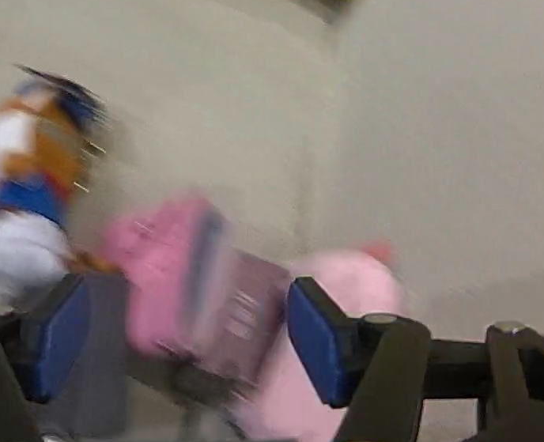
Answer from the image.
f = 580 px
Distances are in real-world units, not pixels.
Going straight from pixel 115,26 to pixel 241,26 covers 90mm.
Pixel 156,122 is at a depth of 353mm.
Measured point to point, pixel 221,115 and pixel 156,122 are 42mm apart.
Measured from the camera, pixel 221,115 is 360mm away.
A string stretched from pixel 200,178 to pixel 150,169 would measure 31mm.
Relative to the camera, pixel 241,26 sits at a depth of 389mm.
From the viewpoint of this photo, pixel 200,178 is 343mm away.
